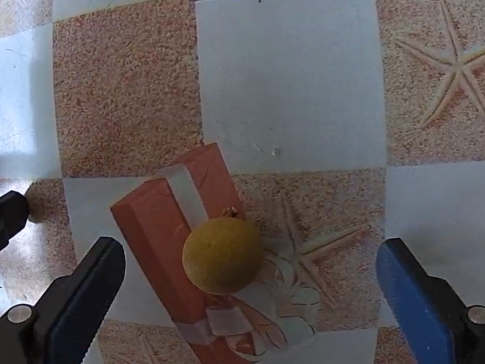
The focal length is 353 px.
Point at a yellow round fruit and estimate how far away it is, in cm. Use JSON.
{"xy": [222, 255], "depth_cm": 12.1}
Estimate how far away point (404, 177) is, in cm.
13.3
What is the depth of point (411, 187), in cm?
13.3
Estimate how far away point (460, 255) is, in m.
0.133
